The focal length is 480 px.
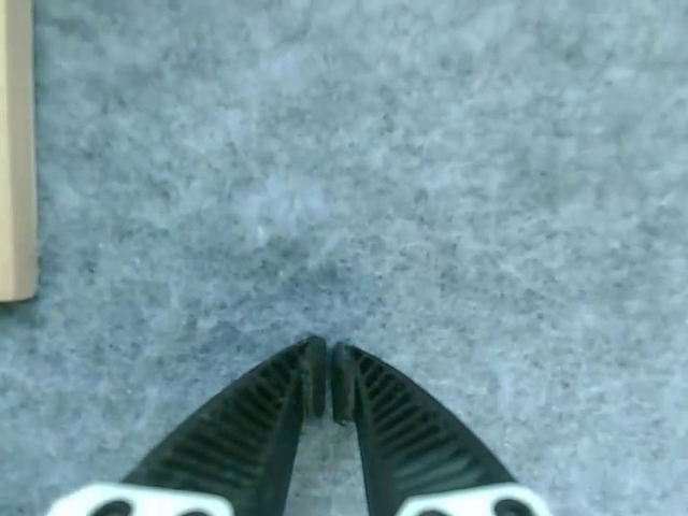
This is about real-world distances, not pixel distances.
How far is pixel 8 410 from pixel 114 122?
0.245ft

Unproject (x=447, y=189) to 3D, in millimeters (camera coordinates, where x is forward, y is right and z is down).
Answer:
(112, 21, -16)

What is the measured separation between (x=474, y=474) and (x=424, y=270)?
48 millimetres

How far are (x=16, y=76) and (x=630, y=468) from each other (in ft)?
0.560

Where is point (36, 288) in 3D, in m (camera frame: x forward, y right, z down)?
(0.114, -0.075, 0.007)

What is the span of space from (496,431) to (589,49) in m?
0.092

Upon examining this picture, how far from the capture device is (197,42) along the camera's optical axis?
4.25 inches

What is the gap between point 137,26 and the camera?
0.108m

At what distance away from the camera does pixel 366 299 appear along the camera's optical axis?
0.115 meters

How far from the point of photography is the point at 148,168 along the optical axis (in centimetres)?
11.1

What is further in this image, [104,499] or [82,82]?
[82,82]

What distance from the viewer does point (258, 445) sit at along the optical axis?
8.6 cm

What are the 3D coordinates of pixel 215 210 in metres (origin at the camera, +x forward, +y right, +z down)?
(0.112, -0.032, -0.011)

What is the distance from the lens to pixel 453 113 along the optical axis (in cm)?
11.0

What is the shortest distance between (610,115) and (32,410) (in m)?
0.153

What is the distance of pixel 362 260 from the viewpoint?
114mm

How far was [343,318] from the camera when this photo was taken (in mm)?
116

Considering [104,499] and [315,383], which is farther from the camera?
[315,383]

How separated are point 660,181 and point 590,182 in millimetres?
16

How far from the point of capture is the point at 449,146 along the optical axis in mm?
111
